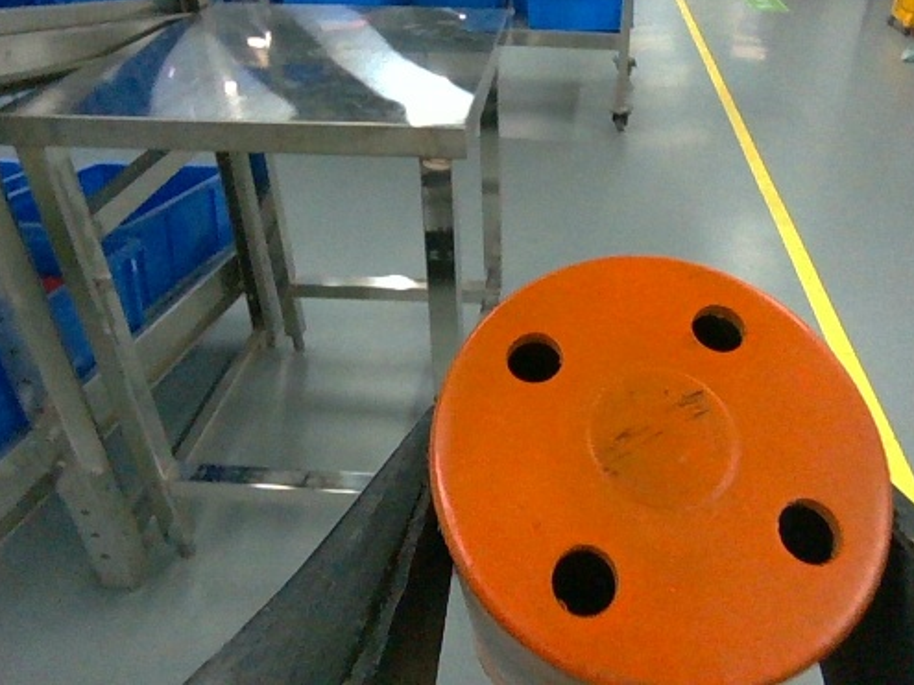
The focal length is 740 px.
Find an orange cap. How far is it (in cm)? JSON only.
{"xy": [658, 462], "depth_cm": 6.8}
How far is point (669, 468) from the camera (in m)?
0.068
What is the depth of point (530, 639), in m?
0.062
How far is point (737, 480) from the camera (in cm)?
6.8
